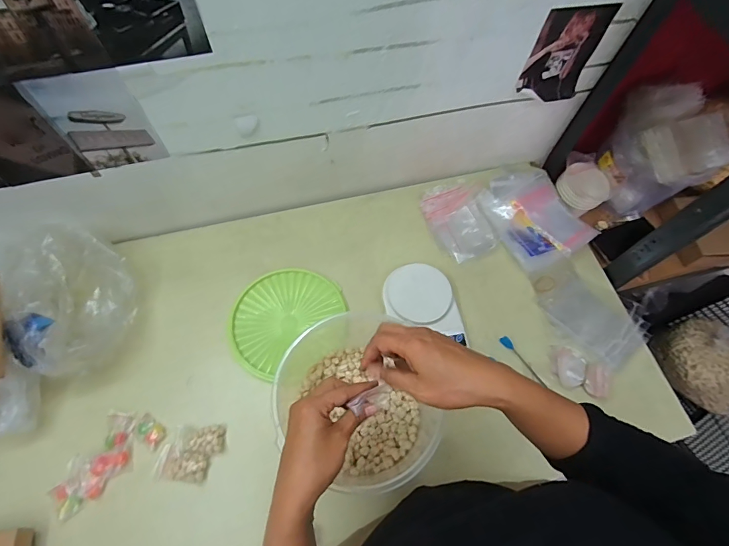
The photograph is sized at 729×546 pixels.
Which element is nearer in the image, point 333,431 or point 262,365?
point 333,431

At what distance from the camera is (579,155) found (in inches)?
33.61

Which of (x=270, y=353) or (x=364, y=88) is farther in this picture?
(x=270, y=353)

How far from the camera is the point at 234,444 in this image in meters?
0.623

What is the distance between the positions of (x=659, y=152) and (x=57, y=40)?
947 mm

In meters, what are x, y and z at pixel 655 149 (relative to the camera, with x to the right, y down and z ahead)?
(0.559, -0.238, 0.739)

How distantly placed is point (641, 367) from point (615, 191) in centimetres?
39.8

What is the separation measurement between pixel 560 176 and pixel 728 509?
2.315 feet

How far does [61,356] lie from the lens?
0.574 m

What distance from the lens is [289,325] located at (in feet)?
2.305

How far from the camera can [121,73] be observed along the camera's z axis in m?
0.483

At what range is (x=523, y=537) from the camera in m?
0.279

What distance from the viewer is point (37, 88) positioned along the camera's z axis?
47.0 cm

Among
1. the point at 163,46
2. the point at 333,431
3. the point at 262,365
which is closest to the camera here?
the point at 333,431

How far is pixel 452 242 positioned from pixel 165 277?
559mm

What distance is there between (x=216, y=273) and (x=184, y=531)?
42.6 cm

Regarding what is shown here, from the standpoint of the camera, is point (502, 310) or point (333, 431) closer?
point (333, 431)

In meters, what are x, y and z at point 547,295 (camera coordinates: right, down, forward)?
(0.351, 0.044, 0.736)

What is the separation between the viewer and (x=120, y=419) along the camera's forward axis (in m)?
0.626

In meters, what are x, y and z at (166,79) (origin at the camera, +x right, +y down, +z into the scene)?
(-0.259, -0.253, 0.502)

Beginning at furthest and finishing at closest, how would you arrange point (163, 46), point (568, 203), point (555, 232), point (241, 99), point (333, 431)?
point (568, 203) → point (555, 232) → point (241, 99) → point (163, 46) → point (333, 431)

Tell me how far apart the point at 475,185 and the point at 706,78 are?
463 millimetres

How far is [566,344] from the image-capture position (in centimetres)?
69.4
